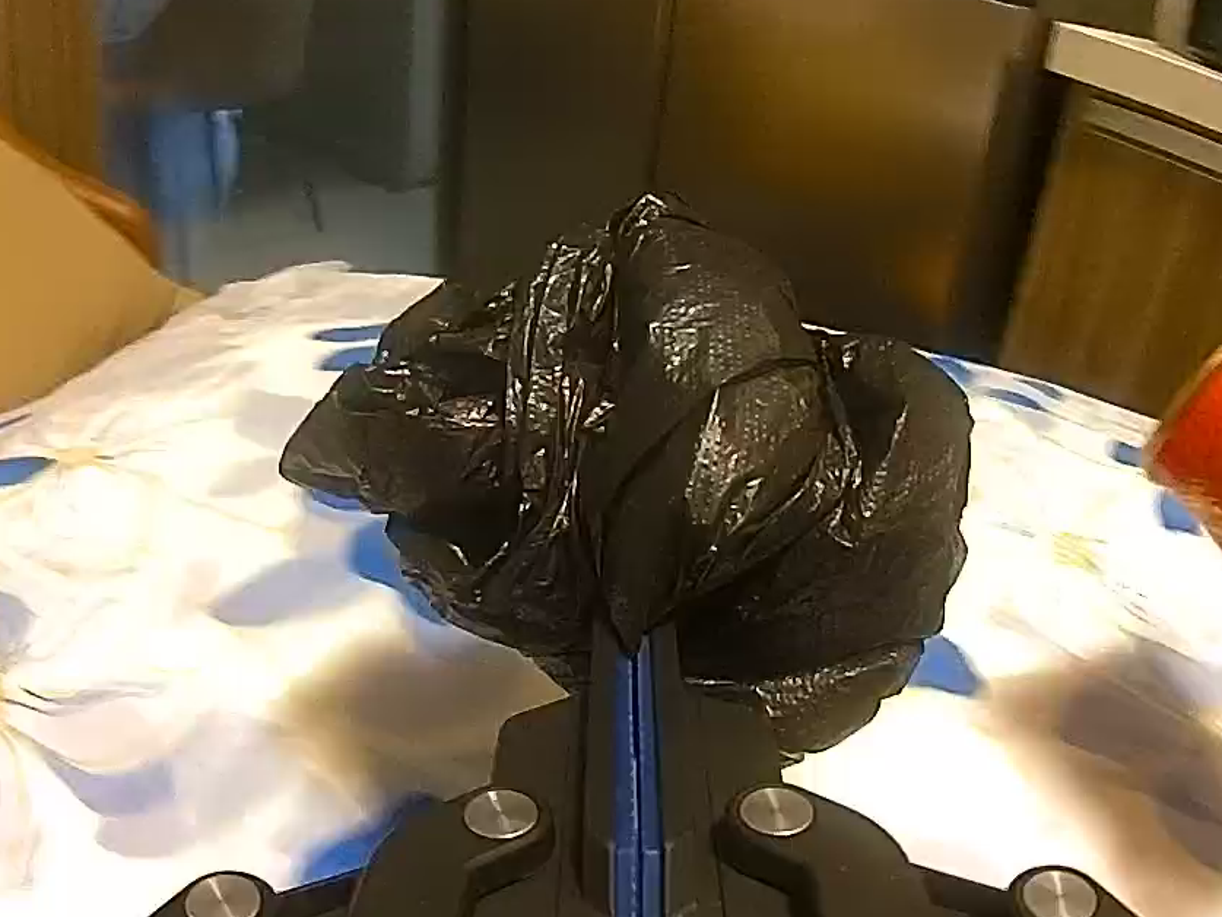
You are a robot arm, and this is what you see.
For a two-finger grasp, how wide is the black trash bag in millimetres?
68 mm
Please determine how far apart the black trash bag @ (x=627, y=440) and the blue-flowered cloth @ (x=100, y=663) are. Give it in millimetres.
160 mm
